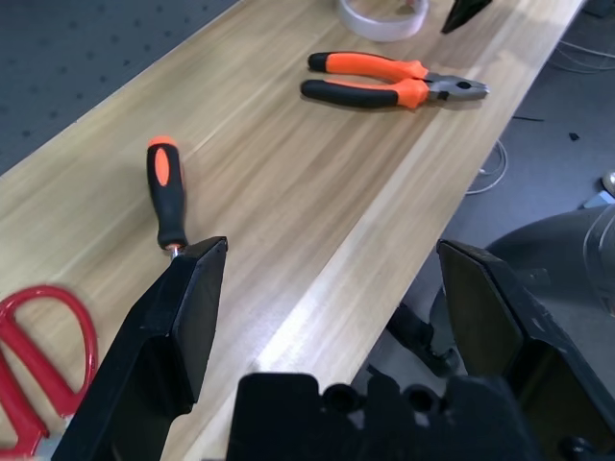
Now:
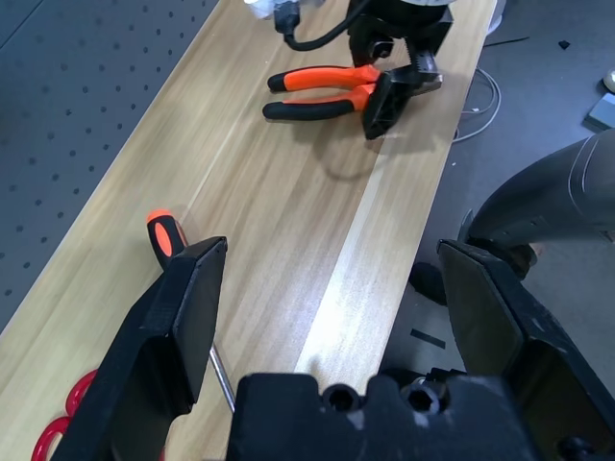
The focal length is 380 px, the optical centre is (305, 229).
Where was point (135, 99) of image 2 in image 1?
[172, 26]
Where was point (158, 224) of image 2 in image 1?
[160, 150]
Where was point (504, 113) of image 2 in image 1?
[507, 182]
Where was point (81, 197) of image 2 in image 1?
[82, 104]
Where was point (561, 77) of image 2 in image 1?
[565, 164]
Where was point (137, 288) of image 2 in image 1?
[115, 214]
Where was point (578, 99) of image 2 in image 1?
[576, 188]
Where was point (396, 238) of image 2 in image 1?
[409, 237]
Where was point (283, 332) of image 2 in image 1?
[265, 301]
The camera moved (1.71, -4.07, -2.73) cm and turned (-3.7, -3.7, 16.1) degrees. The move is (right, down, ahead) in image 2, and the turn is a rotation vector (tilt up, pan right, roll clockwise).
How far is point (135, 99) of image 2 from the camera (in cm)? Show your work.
In image 1: (172, 26)
Lens distortion: small
Corrected for the turn = (172, 26) rotated by (3.7, 3.7, -16.1) degrees = (140, 42)
Disparity in y = 42 - 99 = -57 px
Pixels from centre = 42 - 229 = -187 px
Depth = (focal length * move down - pixels from centre * move ahead) / disparity = (380 * (-4.07) - (-187) * (-2.73)) / (-57) = (-1546.6 - 510.51) / (-57) = -2057.11 / (-57) = 36.1 cm
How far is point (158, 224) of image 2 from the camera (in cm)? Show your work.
In image 1: (160, 150)
Lens distortion: small
Corrected for the turn = (160, 150) rotated by (3.7, 3.7, -16.1) degrees = (166, 166)
Disparity in y = 166 - 224 = -58 px
Pixels from centre = 166 - 229 = -63 px
Depth = (focal length * move down - pixels from centre * move ahead) / disparity = (380 * (-4.07) - (-63) * (-2.73)) / (-58) = (-1546.6 - 171.99) / (-58) = -1718.59 / (-58) = 29.6 cm
